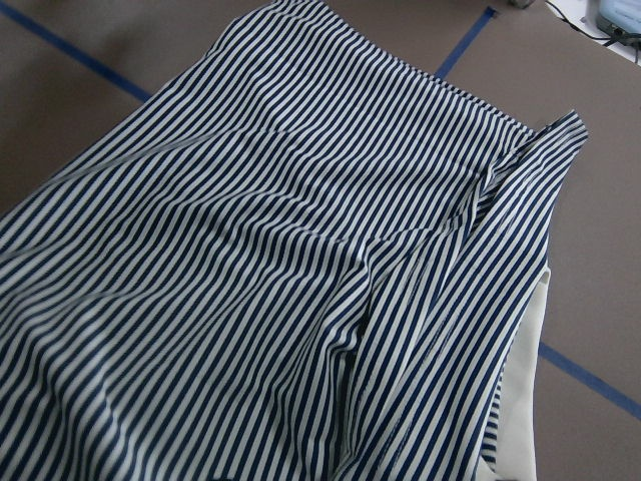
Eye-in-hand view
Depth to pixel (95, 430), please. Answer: 20.2 cm
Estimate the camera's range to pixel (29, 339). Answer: 22.2 cm
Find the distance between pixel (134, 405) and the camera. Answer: 22.5 cm
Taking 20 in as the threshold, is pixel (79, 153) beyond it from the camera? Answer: No
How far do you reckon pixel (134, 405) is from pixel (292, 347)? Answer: 8.4 cm
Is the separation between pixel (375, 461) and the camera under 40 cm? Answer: Yes
